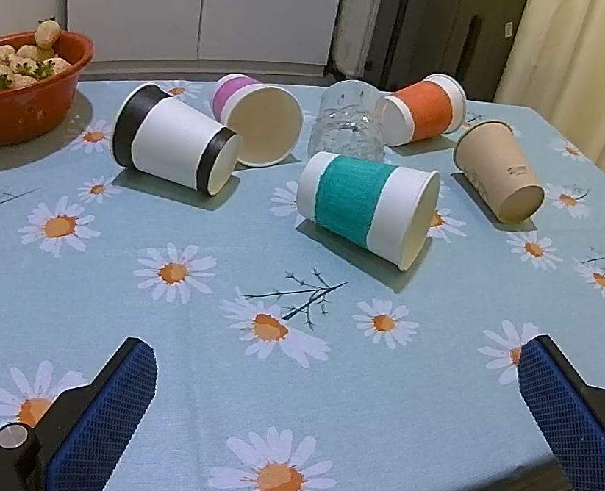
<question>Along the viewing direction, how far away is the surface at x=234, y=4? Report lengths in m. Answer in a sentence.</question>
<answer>Looking through the camera, the surface at x=234, y=4 is about 1.46 metres away.</answer>
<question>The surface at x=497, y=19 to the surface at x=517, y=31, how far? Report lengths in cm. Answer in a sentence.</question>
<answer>The segment joining the surface at x=497, y=19 and the surface at x=517, y=31 has a length of 9 centimetres.</answer>
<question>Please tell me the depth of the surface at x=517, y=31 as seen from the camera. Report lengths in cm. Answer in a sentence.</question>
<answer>In this image, the depth of the surface at x=517, y=31 is roughly 118 centimetres.</answer>
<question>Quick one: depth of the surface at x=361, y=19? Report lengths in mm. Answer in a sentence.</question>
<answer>The surface at x=361, y=19 lies at roughly 1457 millimetres from the camera.</answer>
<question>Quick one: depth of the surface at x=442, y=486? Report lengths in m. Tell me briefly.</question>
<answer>The depth of the surface at x=442, y=486 is 0.21 metres.</answer>
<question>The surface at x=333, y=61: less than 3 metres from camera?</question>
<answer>yes</answer>
